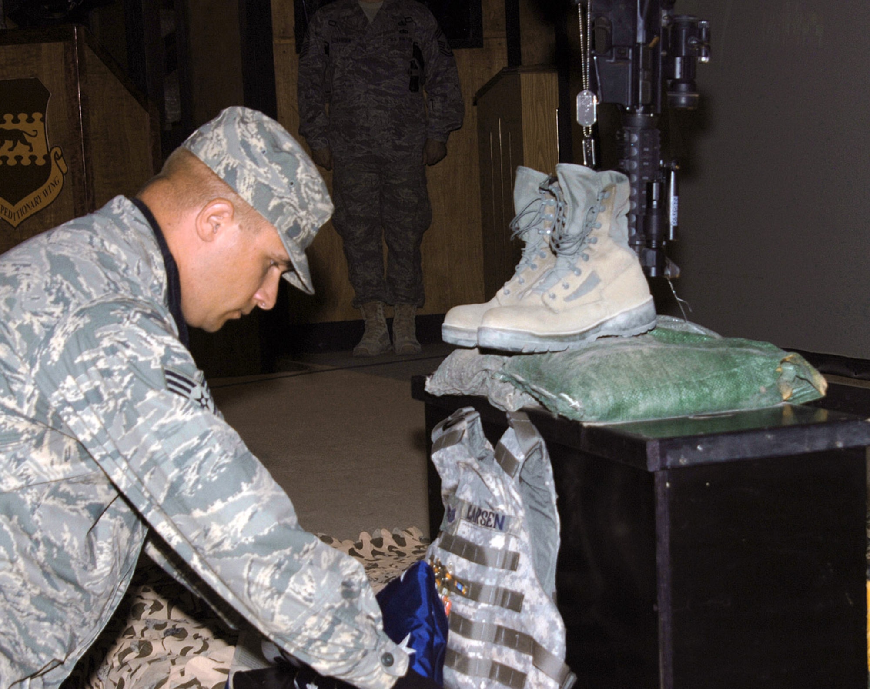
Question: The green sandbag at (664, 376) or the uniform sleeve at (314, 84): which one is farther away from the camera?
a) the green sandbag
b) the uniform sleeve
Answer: b

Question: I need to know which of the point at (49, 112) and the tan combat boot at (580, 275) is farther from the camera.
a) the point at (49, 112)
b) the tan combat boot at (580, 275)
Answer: a

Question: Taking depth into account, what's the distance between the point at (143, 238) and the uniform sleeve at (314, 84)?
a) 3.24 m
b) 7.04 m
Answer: a

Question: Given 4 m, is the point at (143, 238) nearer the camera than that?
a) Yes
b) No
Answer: a

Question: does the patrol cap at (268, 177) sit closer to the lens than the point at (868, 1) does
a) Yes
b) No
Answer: a

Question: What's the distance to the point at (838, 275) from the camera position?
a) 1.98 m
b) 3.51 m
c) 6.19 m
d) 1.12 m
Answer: b

